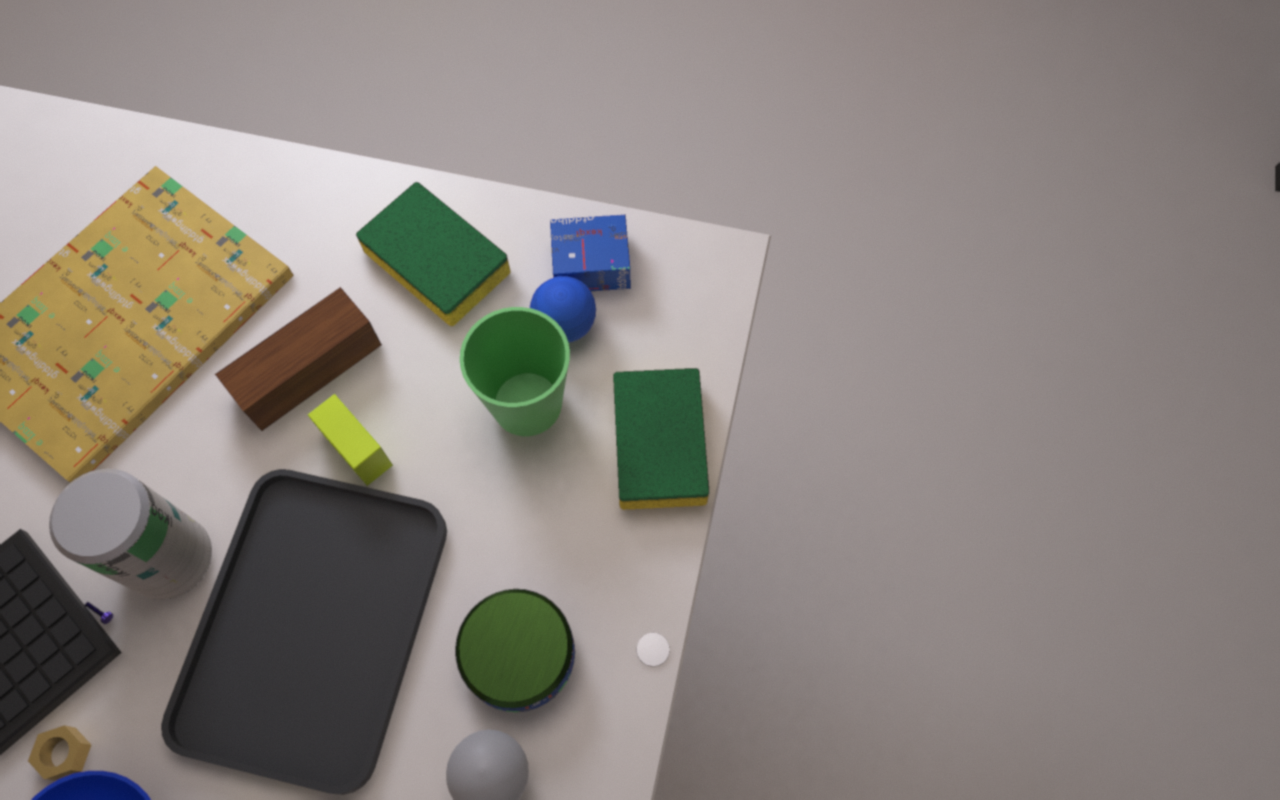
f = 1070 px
### By what amount is the spot at pixel (x=1174, y=695) deeper than the tray near (x=307, y=632) in cm? Just the number.
58.9

### How far into the scene is the can near (x=130, y=534), counting from the camera in cm? Just the number.
70.6

### Hey, which is nearer the camera, the ball near (x=566, y=305) or the spot at pixel (x=406, y=16)?
ball near (x=566, y=305)

### Which one's nearer, the spot at pixel (x=1066, y=737) or the block near (x=299, y=359)?
block near (x=299, y=359)

### Please tell me the depth of the spot at pixel (x=291, y=720) as seen from the camera. In cm, please. Just the number.
77.5

### What depth does the camera see the spot at pixel (x=509, y=503) at in cm? Just the number.
84.0

### What distance is there between the can near (x=130, y=534) and the block near (x=299, y=359) in cm? Just the number.
19.3

### So how far is the tray near (x=307, y=632) from the ball near (x=566, y=305) in cm? Just the number.
31.8

